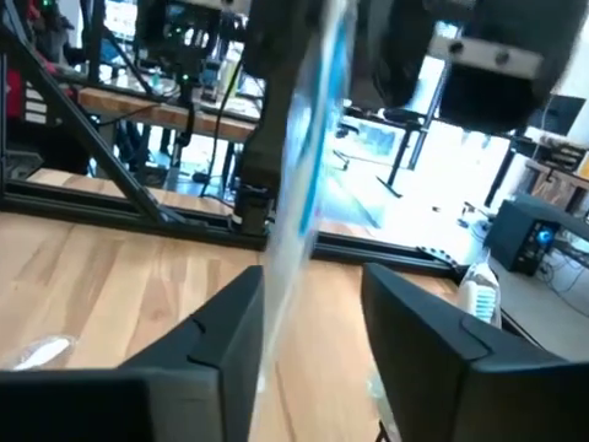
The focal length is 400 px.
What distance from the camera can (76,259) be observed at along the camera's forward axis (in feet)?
1.52

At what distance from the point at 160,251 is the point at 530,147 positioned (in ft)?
13.07

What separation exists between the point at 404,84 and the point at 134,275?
1.333 ft

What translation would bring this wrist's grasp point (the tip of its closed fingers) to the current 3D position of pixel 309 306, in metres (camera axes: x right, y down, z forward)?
(0.012, 0.090, 0.398)

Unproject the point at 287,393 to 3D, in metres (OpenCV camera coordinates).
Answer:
(-0.006, 0.157, 0.365)

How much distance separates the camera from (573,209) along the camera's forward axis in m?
3.46

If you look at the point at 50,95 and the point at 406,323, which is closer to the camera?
the point at 406,323

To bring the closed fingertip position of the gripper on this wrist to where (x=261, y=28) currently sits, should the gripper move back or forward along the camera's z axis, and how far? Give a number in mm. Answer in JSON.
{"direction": "forward", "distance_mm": 42}

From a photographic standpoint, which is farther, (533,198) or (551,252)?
(533,198)

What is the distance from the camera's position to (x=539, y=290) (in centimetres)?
289.3

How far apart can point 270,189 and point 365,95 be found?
0.41 m

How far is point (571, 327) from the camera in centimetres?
246.2

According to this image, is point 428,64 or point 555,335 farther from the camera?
point 555,335

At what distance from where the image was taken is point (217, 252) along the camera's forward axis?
0.57 m

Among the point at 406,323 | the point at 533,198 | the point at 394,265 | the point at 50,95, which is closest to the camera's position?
the point at 406,323

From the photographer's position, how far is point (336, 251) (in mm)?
639

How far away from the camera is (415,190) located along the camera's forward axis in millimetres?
4400

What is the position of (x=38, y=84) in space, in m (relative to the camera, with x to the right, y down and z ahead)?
(-0.311, -0.166, 0.470)

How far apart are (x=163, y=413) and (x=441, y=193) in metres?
4.67

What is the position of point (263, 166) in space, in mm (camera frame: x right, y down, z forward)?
(-43, -75, 543)

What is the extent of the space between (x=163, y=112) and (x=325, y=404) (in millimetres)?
1324

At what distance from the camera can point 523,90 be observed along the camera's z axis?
0.17m

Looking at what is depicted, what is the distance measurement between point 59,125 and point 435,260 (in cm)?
147.7

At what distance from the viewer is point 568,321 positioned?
254.9cm

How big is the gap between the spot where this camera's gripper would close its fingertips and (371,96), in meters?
0.08

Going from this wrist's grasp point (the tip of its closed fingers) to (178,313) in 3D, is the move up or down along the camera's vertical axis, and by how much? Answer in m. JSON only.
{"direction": "down", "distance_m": 0.082}

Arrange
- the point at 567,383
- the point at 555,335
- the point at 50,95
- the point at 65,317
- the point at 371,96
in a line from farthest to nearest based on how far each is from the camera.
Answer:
the point at 555,335 > the point at 50,95 > the point at 65,317 > the point at 371,96 > the point at 567,383
